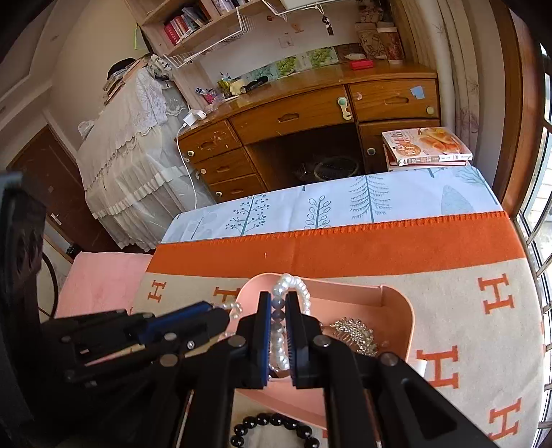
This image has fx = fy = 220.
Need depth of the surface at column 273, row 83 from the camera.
98.4 cm
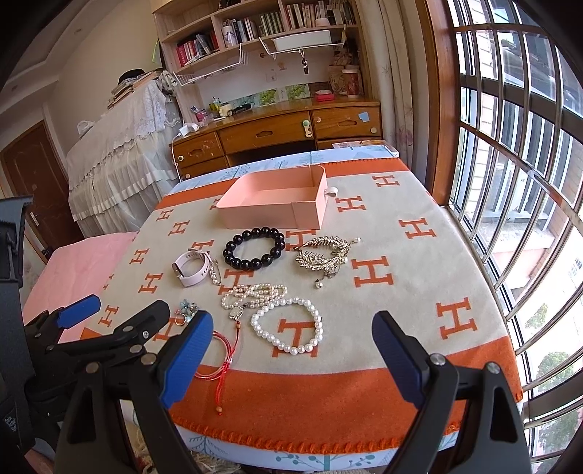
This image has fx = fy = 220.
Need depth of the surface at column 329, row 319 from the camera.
22.7 cm
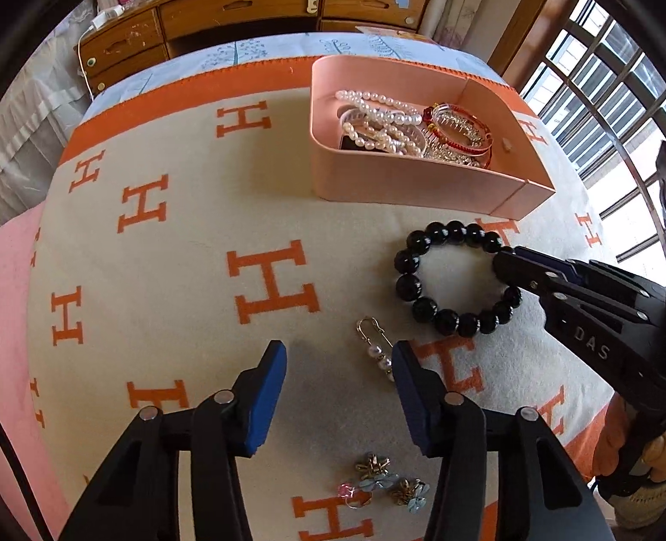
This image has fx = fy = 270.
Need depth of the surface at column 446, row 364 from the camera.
14.1 cm
